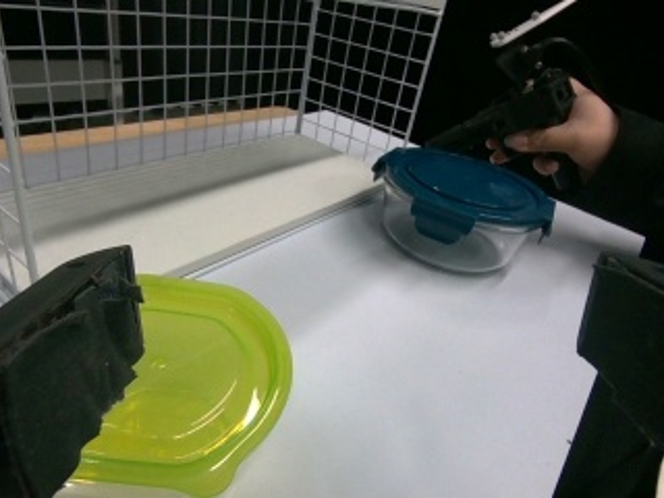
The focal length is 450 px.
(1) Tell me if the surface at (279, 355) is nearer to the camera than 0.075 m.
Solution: No.
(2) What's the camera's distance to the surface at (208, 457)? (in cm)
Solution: 14.2
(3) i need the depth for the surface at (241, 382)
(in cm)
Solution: 17.3
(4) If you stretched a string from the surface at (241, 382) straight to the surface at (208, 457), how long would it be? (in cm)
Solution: 3.5
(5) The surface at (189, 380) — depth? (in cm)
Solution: 17.0
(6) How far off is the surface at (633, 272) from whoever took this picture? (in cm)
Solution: 7.9
